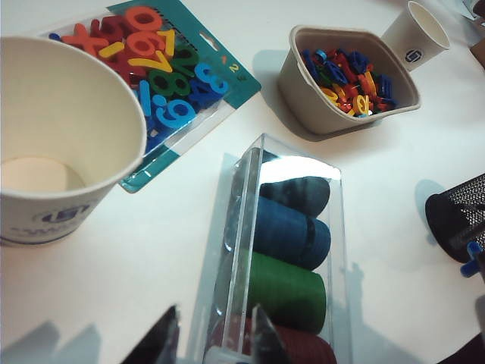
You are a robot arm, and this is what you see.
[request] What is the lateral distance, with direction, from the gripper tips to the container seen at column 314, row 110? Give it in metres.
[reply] Right: 0.066 metres.
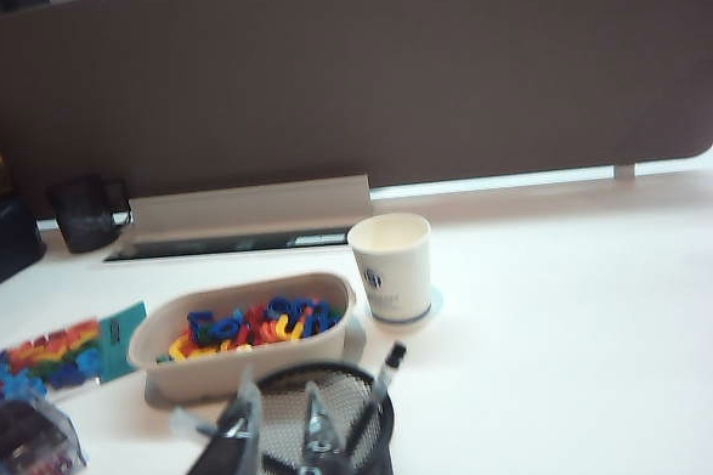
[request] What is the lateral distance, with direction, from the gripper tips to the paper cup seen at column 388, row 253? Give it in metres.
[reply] Right: 0.049 metres.
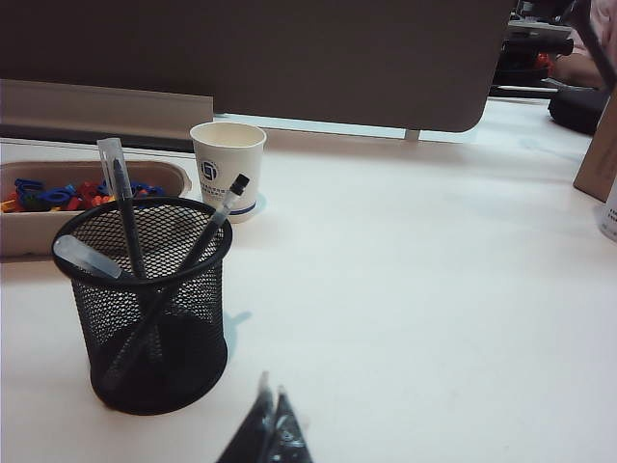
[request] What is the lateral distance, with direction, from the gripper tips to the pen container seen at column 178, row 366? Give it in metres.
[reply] Left: 0.070 metres.
